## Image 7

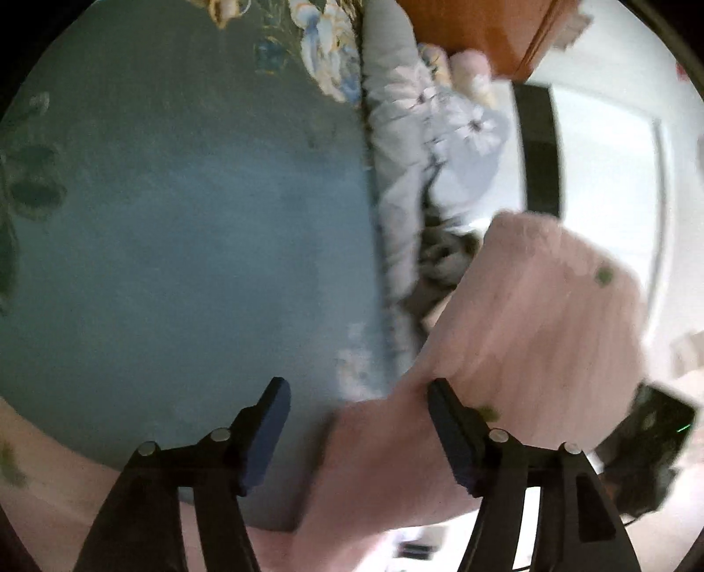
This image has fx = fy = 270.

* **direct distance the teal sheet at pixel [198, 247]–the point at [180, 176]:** 4.0 cm.
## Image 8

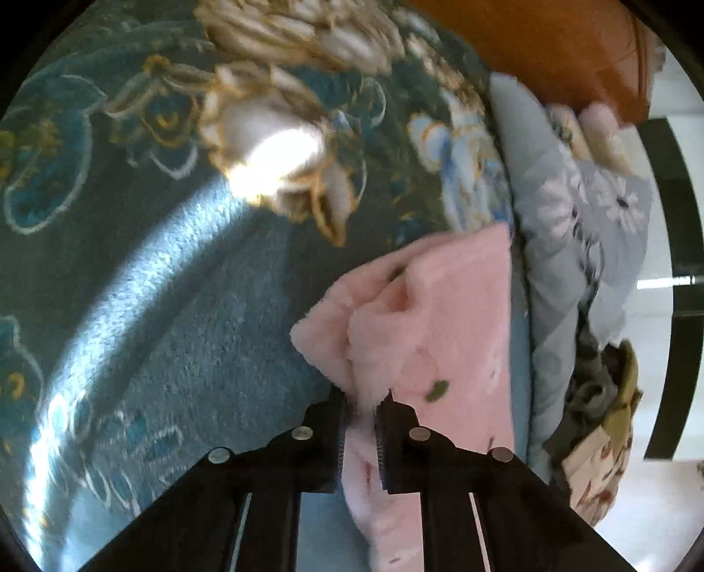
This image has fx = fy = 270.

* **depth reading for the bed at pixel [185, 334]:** 9.7 cm.
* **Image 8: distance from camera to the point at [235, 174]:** 11.0 cm.
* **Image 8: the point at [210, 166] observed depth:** 10.3 cm.
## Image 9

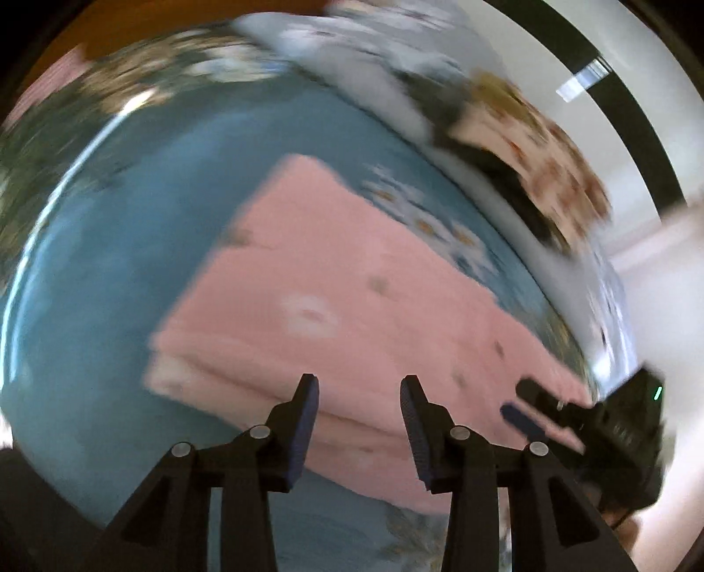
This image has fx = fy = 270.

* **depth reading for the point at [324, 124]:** 32.9 cm.
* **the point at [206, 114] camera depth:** 26.2 cm.
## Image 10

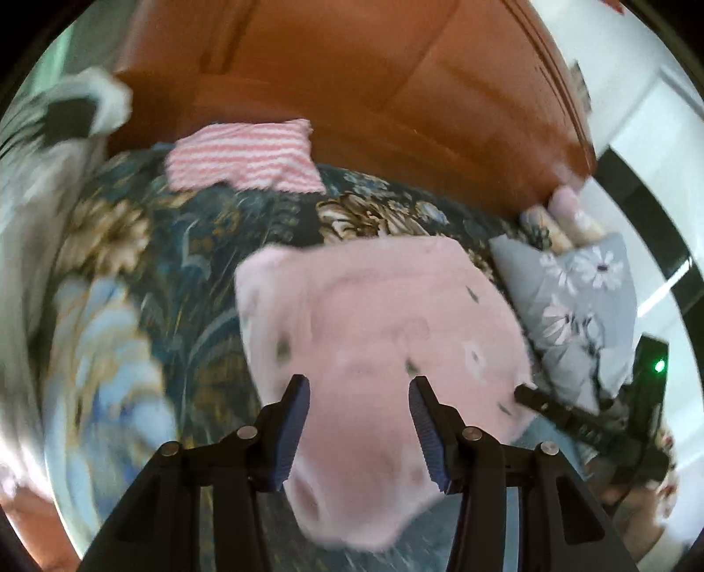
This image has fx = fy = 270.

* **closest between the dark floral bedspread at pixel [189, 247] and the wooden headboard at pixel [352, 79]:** The dark floral bedspread.
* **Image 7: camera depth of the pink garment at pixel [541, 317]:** 11.1 cm.
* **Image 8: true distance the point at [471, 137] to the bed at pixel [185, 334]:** 31.3 cm.
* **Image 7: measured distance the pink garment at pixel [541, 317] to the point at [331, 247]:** 22.7 cm.
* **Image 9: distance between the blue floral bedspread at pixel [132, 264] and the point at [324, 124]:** 30.7 cm.
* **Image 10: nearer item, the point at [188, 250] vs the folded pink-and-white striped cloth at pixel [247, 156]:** The point at [188, 250].
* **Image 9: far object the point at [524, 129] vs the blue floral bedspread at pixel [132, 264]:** The point at [524, 129].
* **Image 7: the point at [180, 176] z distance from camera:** 10.6 cm.
